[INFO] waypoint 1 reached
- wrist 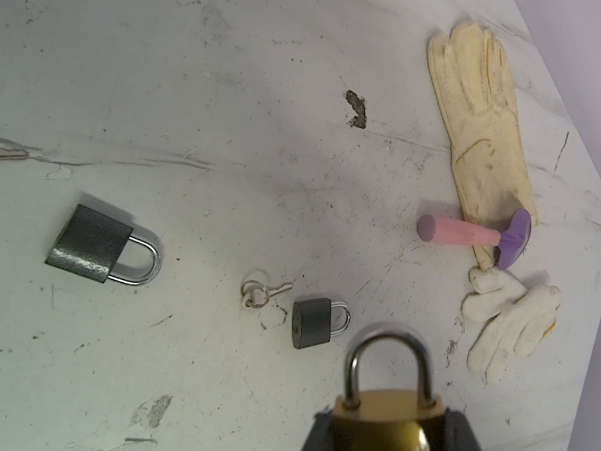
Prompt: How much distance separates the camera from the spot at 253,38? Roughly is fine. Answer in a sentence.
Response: The estimated depth of the spot at 253,38 from the camera is 294mm.

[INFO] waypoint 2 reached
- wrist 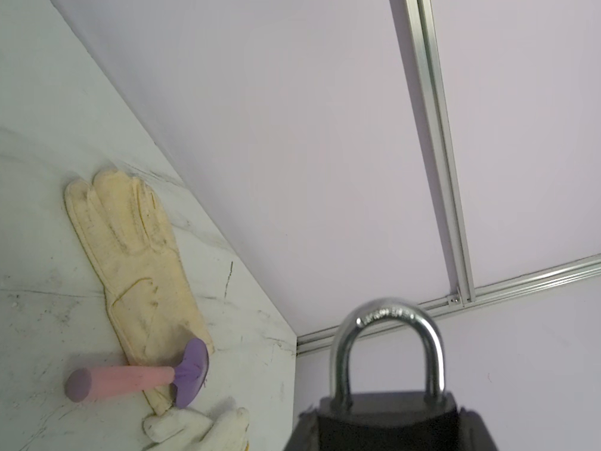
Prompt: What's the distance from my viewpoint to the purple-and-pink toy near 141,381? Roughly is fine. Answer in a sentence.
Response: The purple-and-pink toy near 141,381 appears at a camera distance of 438mm.

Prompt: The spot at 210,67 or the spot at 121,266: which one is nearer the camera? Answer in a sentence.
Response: Of the spot at 121,266 and the spot at 210,67, the one nearer the lens is the spot at 121,266.

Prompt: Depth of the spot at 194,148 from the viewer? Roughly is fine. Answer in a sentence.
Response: Looking through the camera, the spot at 194,148 is about 632mm away.

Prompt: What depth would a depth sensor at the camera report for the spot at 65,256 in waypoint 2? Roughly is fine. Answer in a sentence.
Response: The camera sees the spot at 65,256 in waypoint 2 at a depth of 431mm.

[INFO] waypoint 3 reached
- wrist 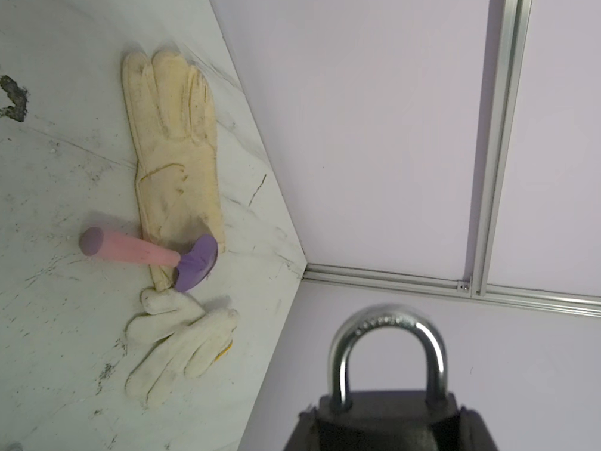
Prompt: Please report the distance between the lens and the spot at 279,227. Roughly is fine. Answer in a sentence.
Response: The camera is separated from the spot at 279,227 by 792mm.

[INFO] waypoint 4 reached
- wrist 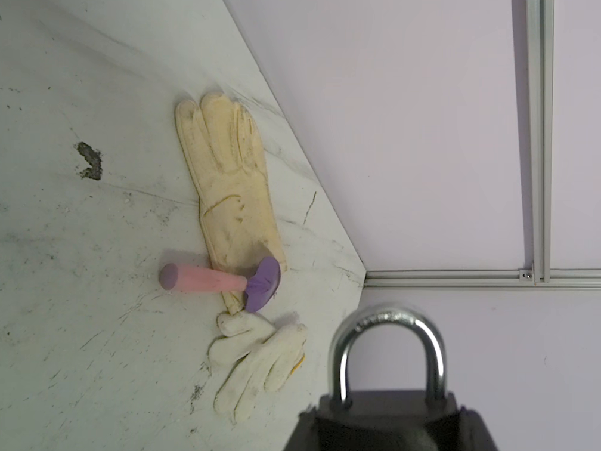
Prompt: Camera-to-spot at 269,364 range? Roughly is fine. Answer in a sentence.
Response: The z-distance from the camera to the spot at 269,364 is 584mm.

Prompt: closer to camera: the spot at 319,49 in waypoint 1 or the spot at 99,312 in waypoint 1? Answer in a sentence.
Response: Of the spot at 319,49 in waypoint 1 and the spot at 99,312 in waypoint 1, the camera is closer to the spot at 99,312 in waypoint 1.

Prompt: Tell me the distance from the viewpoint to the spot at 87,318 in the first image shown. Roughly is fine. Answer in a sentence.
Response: Seen from the camera, the spot at 87,318 in the first image shown lies at a depth of 258mm.

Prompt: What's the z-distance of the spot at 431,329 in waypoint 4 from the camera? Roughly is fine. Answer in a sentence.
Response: The spot at 431,329 in waypoint 4 lies at roughly 94mm from the camera.

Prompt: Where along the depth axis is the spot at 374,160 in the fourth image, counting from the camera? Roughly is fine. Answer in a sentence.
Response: From where the picture was taken, the spot at 374,160 in the fourth image is about 690mm away.

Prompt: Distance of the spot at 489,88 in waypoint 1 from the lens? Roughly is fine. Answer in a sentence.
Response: Judging by eye, the spot at 489,88 in waypoint 1 is 411mm from the camera.

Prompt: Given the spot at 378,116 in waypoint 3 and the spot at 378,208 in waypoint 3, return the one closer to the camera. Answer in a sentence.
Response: Of the spot at 378,116 in waypoint 3 and the spot at 378,208 in waypoint 3, the one in front from the camera's view is the spot at 378,116 in waypoint 3.

